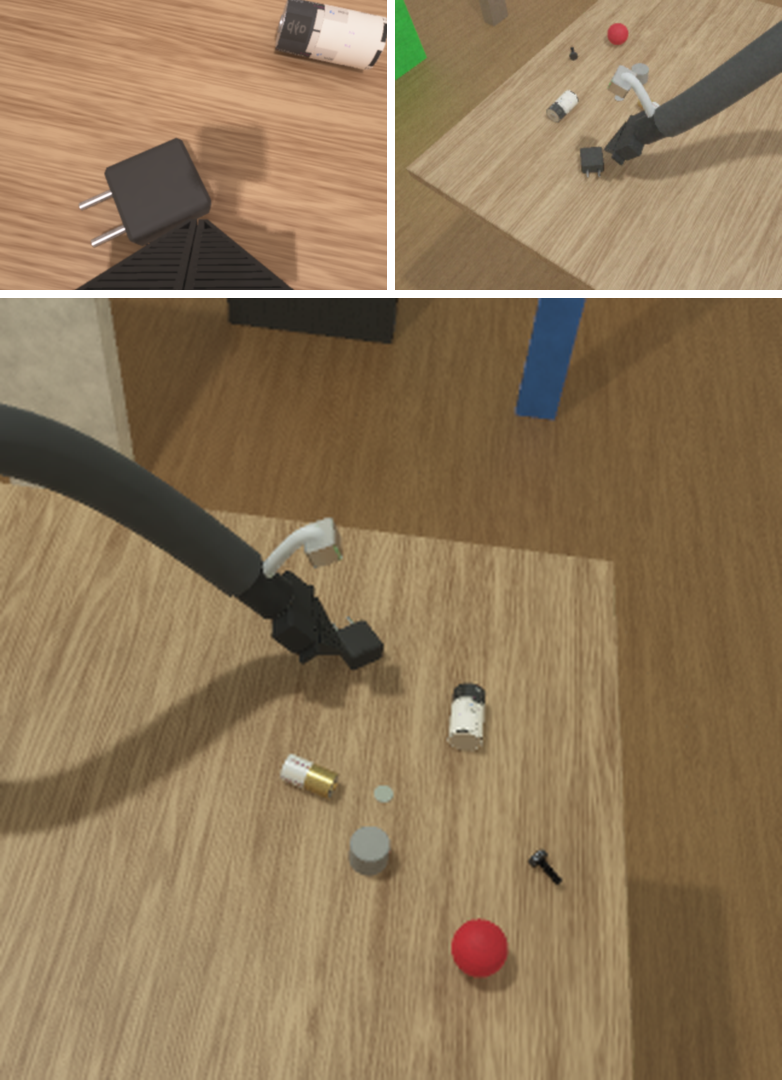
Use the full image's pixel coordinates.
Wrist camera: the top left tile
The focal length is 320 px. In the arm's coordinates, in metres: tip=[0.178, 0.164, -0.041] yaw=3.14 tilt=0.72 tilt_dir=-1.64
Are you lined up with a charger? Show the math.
Charger: at (152, 193)
Spot straight below the gripper: (198, 231)
Offset right in the image: about -0.021 m
Offset up in the image: about 0.014 m
Image right, in the arm's axes = (cos(yaw), sin(yaw)) = (cos(3.14), sin(3.14)) = (-1.000, 0.002)
Image up, in the arm's axes = (-sin(yaw), cos(yaw)) = (-0.002, -1.000)
Move = offset right * image right + offset up * image up = -0.021 * (-1.000, 0.002) + 0.014 * (-0.002, -1.000) = (0.021, -0.014) m
Goal = tip + move = (0.178, 0.164) + (0.021, -0.014) = (0.199, 0.150) m
Length of the move = sqrt(0.021^2 + (-0.014)^2) = 0.025 m
Lined up (within 0.02 m)? 0.025 >= 0.02, so no
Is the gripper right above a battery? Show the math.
Battery: at (332, 34)
Spot straight below the gripper: (198, 231)
Offset right in the image: about 0.076 m
Offset up in the image: about 0.109 m
Image right, in the arm's axes = (cos(yaw), sin(yaw)) = (cos(3.14), sin(3.14)) = (-1.000, 0.002)
Image up, in the arm's axes = (-sin(yaw), cos(yaw)) = (-0.002, -1.000)
Move = offset right * image right + offset up * image up = 0.076 * (-1.000, 0.002) + 0.109 * (-0.002, -1.000) = (-0.076, -0.109) m
Goal = tip + move = (0.178, 0.164) + (-0.076, -0.109) = (0.102, 0.055) m
Length of the move = sqrt((-0.076)^2 + (-0.109)^2) = 0.133 m
Lined up (within 0.02 m)? 0.133 >= 0.02, so no
